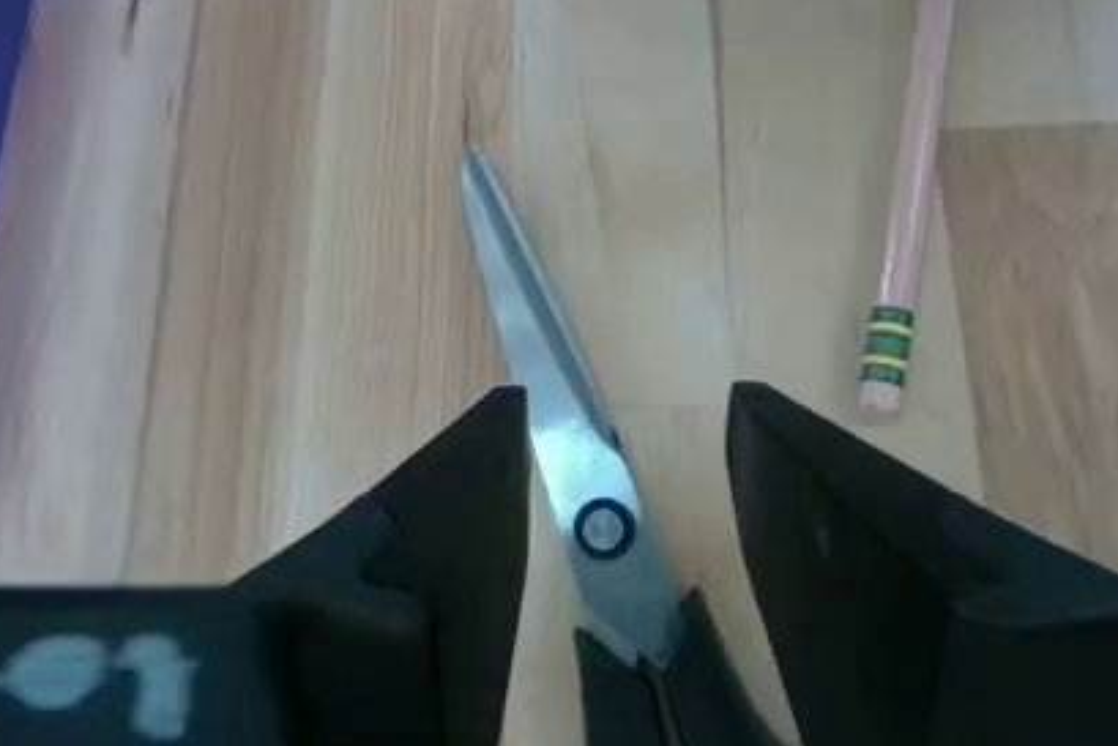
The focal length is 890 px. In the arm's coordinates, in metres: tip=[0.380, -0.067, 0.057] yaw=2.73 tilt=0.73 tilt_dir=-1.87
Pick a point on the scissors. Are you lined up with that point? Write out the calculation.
Scissors: at (556, 413)
Where the gripper would land, going straight down: (641, 489)
Offset right in the image ≈ -0.015 m
Offset up in the image ≈ 0.015 m
Image right, in the arm's axes = (cos(yaw), sin(yaw)) = (cos(2.73), sin(2.73)) = (-0.916, 0.400)
Image up, in the arm's axes = (-sin(yaw), cos(yaw)) = (-0.400, -0.916)
Move = offset right × image right + offset up × image up = -0.015 × (-0.916, 0.400) + 0.015 × (-0.400, -0.916) = (0.008, -0.020) m
New position = tip + move = (0.380, -0.067) + (0.008, -0.020) = (0.388, -0.087) m
Distance to move = √(0.008² + (-0.020)²) = 0.022 m
Lined up (within 0.02 m)? 0.022 ≥ 0.02, so no
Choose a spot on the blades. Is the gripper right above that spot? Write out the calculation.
Blades: at (509, 277)
Where the gripper would land, going straight down: (641, 489)
Offset right in the image ≈ -0.025 m
Offset up in the image ≈ 0.043 m
Image right, in the arm's axes = (cos(yaw), sin(yaw)) = (cos(2.73), sin(2.73)) = (-0.916, 0.400)
Image up, in the arm's axes = (-sin(yaw), cos(yaw)) = (-0.400, -0.916)
Move = offset right × image right + offset up × image up = -0.025 × (-0.916, 0.400) + 0.043 × (-0.400, -0.916) = (0.006, -0.049) m
New position = tip + move = (0.380, -0.067) + (0.006, -0.049) = (0.386, -0.116) m
Distance to move = √(0.006² + (-0.049)²) = 0.049 m
Lined up (within 0.02 m)? 0.049 ≥ 0.02, so no
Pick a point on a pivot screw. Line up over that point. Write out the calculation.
Pivot screw: at (605, 528)
Where the gripper would land, going straight down: (641, 489)
Offset right in the image ≈ -0.007 m
Offset up in the image ≈ -0.006 m
Image right, in the arm's axes = (cos(yaw), sin(yaw)) = (cos(2.73), sin(2.73)) = (-0.916, 0.400)
Image up, in the arm's axes = (-sin(yaw), cos(yaw)) = (-0.400, -0.916)
Move = offset right × image right + offset up × image up = -0.007 × (-0.916, 0.400) + (-0.006) × (-0.400, -0.916) = (0.009, 0.003) m
New position = tip + move = (0.380, -0.067) + (0.009, 0.003) = (0.389, -0.064) m
Distance to move = √(0.009² + 0.003²) = 0.009 m
Lined up already (within 0.02 m)? 0.009 < 0.02, so yes
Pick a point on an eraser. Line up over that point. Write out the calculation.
Eraser: at (881, 397)
Where the gripper would land, going straight down: (641, 489)
Offset right in the image ≈ 0.046 m
Offset up in the image ≈ 0.017 m
Image right, in the arm's axes = (cos(yaw), sin(yaw)) = (cos(2.73), sin(2.73)) = (-0.916, 0.400)
Image up, in the arm's axes = (-sin(yaw), cos(yaw)) = (-0.400, -0.916)
Move = offset right × image right + offset up × image up = 0.046 × (-0.916, 0.400) + 0.017 × (-0.400, -0.916) = (-0.049, 0.003) m
New position = tip + move = (0.380, -0.067) + (-0.049, 0.003) = (0.331, -0.064) m
Distance to move = √((-0.049)² + 0.003²) = 0.049 m
Lined up already (within 0.02 m)? 0.049 ≥ 0.02, so no
